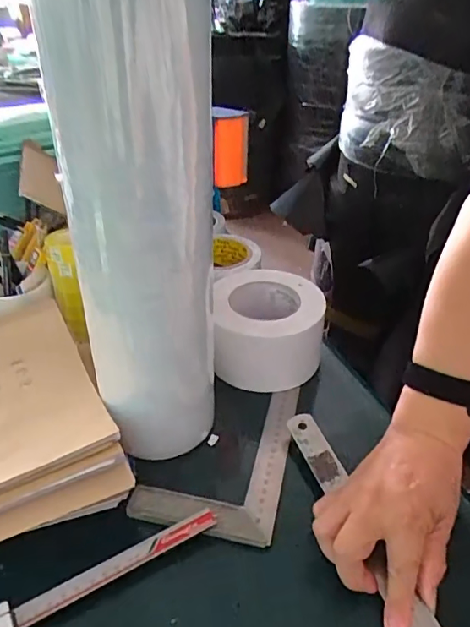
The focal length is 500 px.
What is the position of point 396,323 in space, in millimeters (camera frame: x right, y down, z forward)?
(415, 25, 1281)

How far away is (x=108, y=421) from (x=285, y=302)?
0.842 feet

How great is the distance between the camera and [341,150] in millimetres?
1241

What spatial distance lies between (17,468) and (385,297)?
102.1 centimetres

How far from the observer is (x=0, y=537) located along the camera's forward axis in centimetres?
36.1

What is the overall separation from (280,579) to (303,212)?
1.043 m

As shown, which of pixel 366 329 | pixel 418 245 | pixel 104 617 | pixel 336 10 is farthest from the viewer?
pixel 336 10

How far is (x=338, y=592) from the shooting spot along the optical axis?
38.2cm

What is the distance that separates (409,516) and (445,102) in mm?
924

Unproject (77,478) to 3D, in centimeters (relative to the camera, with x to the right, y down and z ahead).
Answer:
(-12.4, 13.0, 39.3)

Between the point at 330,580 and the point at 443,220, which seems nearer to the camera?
the point at 330,580

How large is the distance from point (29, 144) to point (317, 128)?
197.9 centimetres

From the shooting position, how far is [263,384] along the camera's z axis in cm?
55.0

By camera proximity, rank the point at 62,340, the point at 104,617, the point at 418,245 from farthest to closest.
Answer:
the point at 418,245
the point at 62,340
the point at 104,617

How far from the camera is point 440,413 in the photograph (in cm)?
39.3

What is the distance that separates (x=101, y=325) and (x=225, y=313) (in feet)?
0.540

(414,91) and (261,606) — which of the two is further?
(414,91)

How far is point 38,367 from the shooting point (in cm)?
49.0

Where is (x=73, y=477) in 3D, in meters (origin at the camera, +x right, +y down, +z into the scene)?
(-0.126, 0.129, 0.393)

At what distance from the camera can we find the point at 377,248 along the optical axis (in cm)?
116.1

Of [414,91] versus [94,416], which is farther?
[414,91]

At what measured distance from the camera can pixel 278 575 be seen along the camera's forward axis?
39.4cm

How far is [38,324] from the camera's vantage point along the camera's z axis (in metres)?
0.520
